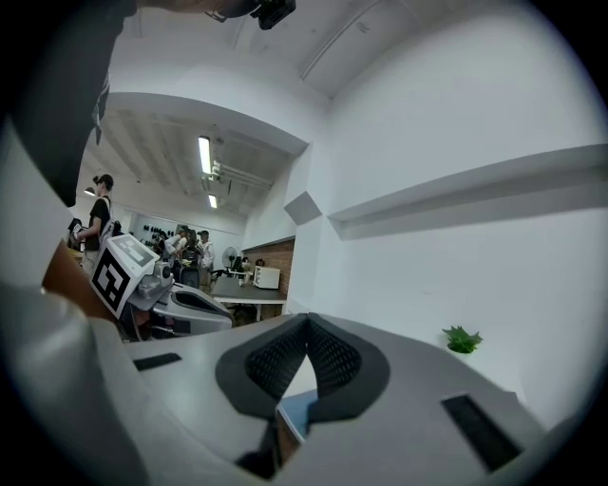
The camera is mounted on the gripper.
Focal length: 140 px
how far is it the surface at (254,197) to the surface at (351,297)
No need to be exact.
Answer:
14 feet.
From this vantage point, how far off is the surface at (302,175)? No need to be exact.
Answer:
3 feet.
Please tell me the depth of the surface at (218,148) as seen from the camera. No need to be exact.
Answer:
8 feet.
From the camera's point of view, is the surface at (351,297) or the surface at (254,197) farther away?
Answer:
The surface at (254,197).
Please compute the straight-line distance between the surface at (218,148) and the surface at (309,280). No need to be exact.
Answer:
10 feet.
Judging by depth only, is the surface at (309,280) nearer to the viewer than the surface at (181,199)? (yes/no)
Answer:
Yes.
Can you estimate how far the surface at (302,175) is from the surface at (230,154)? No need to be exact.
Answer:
8 feet.
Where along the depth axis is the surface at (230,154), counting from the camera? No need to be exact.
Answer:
8 feet.
